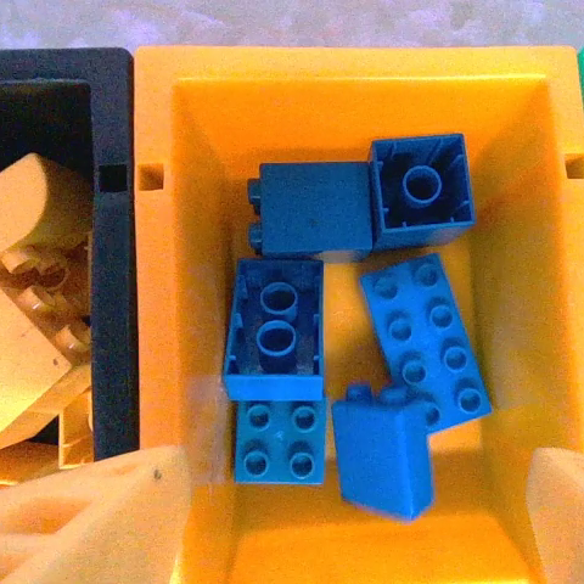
After rotating the image a quarter turn to the right, would the blue brick at (x=273, y=364) sit below or above the blue lego at (x=421, y=333)?
a: above
b: below
=> a
If a robot wrongly reported which side of the blue brick at (x=273, y=364) the blue lego at (x=421, y=333) is on, what did it report, left or right?
a: right
b: left
=> b
